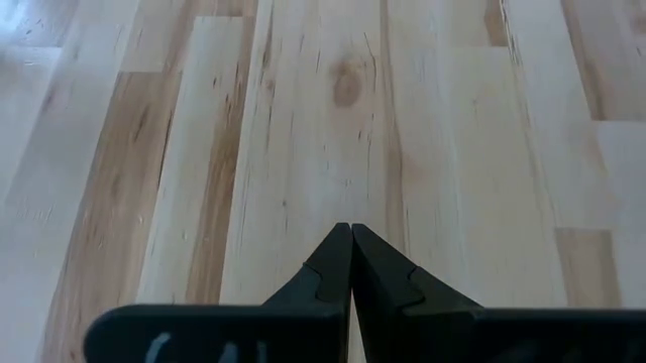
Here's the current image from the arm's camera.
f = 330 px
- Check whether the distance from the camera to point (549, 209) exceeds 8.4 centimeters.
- Yes
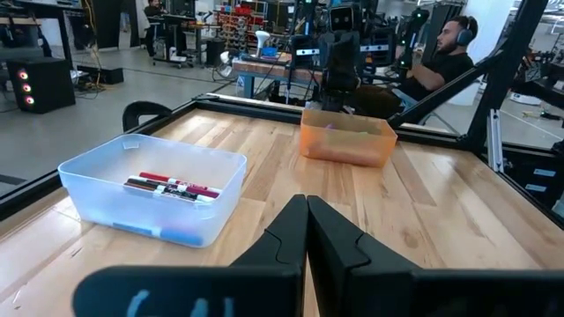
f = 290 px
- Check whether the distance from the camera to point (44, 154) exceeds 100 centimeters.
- Yes
